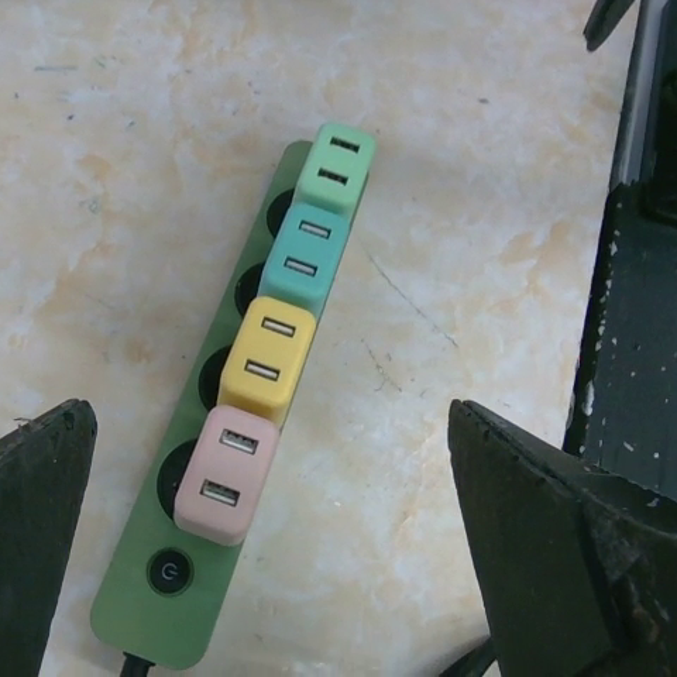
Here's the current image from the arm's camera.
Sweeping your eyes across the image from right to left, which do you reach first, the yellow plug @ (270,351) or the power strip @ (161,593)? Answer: The yellow plug
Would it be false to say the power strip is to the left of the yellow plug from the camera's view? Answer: No
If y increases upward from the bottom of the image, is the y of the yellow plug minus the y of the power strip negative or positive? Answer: Positive
